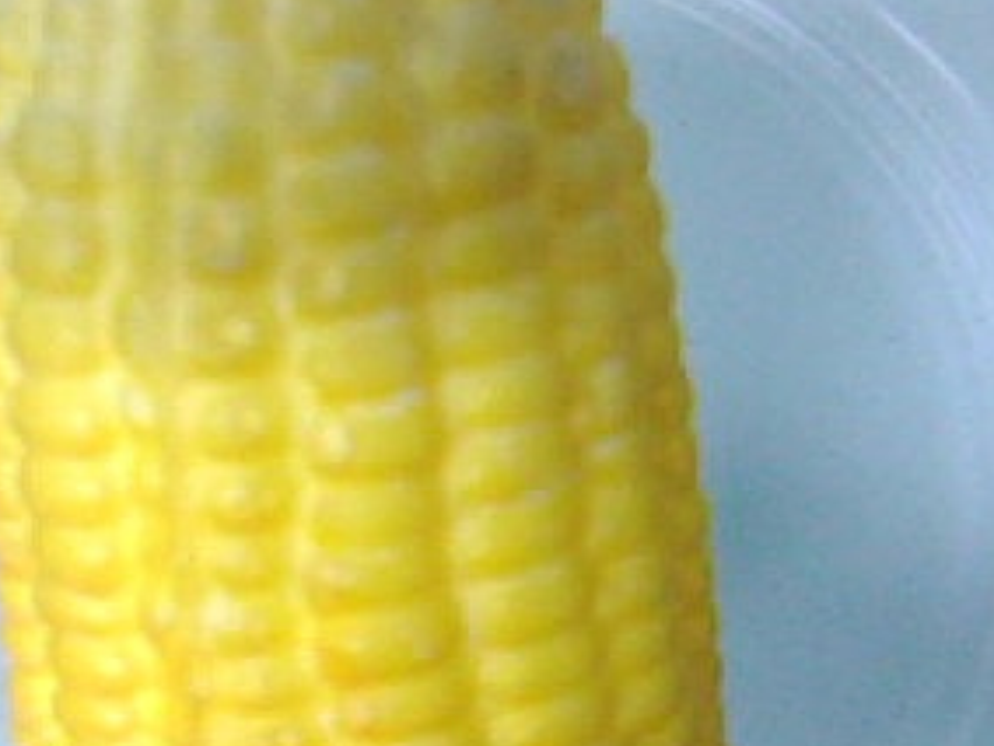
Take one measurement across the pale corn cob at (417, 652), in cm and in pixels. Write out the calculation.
Actual size ≈ 4.1 cm
Opposite edges: (16, 688), (713, 627)
Size in pixels = √((713 − 16)² + (688 − 627)²) = 700 px
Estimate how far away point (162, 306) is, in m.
0.088
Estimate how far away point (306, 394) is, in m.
0.088
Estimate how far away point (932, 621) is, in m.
0.244
